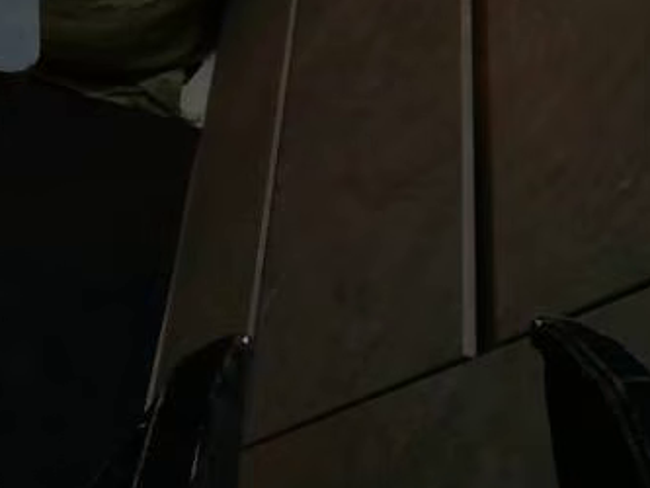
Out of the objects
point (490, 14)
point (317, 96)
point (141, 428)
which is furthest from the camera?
point (317, 96)

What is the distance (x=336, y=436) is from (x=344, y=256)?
0.105 metres

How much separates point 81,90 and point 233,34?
199 mm

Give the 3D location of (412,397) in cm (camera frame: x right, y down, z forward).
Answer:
(3.9, 6.7, 35.0)

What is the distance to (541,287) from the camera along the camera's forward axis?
0.298 m

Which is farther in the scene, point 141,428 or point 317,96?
point 317,96

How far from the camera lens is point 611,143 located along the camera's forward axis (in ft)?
0.937

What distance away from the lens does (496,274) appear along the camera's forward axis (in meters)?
0.327

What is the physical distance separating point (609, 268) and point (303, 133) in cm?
34.2

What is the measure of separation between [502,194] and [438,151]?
0.066m

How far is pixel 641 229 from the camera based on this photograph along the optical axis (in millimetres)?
260

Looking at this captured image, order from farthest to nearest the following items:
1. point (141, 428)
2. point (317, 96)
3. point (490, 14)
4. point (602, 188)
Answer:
point (317, 96) → point (490, 14) → point (602, 188) → point (141, 428)

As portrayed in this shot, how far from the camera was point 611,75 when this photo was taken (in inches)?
11.68

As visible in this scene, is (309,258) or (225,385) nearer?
(225,385)

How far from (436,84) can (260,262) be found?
21.9 centimetres

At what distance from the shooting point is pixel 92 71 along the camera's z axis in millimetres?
931

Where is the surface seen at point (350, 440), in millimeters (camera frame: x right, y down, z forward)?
(13, 95, 388)

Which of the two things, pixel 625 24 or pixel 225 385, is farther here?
pixel 625 24

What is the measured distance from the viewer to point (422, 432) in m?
0.335

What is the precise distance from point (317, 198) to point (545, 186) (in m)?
0.222

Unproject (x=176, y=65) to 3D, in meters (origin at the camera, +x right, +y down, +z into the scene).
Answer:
(-0.186, -0.226, 0.999)

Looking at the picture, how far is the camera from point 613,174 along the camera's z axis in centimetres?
28.0

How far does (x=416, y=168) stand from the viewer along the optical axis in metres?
0.411
